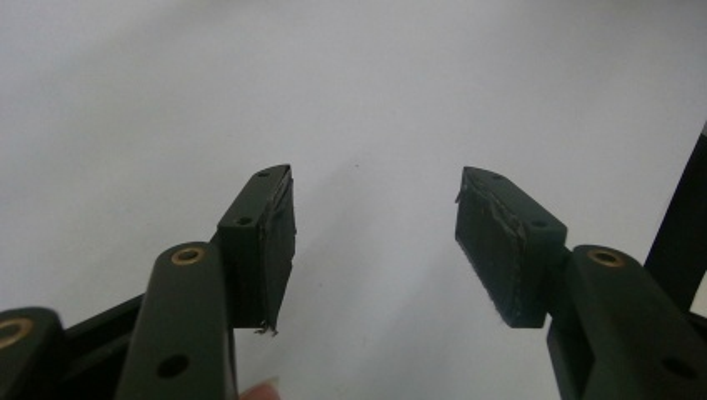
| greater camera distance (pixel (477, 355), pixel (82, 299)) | pixel (477, 355) |
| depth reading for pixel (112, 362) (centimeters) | 6.6 |
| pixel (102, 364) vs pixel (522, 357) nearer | pixel (102, 364) |
